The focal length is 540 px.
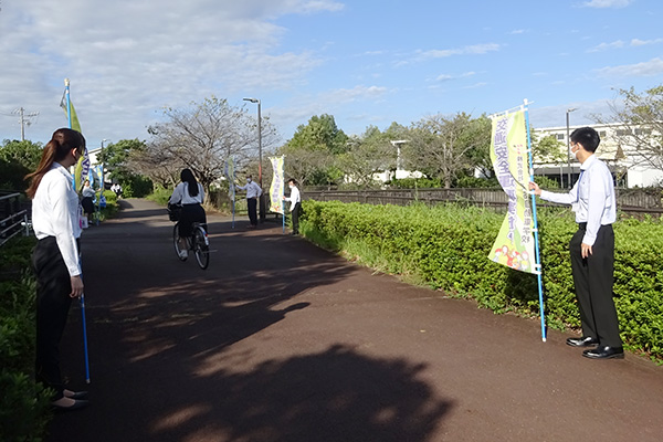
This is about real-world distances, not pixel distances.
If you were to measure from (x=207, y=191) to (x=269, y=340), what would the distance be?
27.1 meters

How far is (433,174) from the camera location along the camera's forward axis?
41094mm

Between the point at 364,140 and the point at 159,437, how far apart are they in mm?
53220

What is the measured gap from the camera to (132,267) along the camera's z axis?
31.1ft

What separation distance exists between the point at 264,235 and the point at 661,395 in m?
12.4

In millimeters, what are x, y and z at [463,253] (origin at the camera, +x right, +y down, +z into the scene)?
(1662, 410, 6801)

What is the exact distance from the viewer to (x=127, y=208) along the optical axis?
123ft

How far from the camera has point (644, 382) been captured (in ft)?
13.3

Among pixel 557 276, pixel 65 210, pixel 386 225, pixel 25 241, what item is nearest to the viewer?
pixel 65 210

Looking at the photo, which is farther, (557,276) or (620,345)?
(557,276)

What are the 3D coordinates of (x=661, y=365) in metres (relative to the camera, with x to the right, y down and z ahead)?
(2.67, 1.17, 4.37)

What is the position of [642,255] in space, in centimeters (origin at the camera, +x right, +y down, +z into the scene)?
(262, 29, 455)

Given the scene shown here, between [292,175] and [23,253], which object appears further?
[292,175]

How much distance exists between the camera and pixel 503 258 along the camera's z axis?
543cm

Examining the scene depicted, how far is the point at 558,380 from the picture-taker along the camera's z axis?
414 centimetres

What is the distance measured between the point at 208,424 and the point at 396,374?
62.0 inches

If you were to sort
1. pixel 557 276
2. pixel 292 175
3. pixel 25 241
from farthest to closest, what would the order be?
pixel 292 175
pixel 25 241
pixel 557 276

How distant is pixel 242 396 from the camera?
3.84 m

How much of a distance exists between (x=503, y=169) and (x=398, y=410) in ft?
9.13

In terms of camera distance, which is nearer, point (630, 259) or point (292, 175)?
point (630, 259)

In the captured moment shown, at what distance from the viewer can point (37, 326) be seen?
3586mm

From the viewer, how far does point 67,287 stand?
354 cm

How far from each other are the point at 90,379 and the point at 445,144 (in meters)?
35.5
